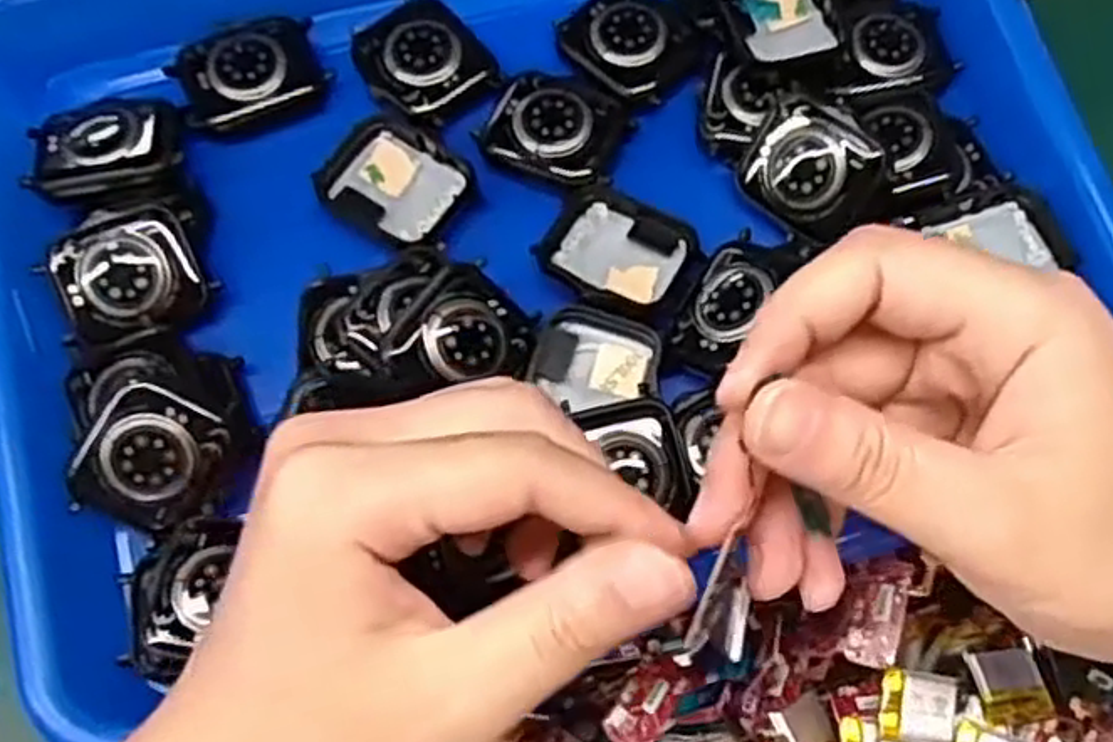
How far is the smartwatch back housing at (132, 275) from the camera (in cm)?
29.6
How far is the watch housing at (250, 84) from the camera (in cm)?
32.4
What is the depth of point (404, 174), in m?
0.312
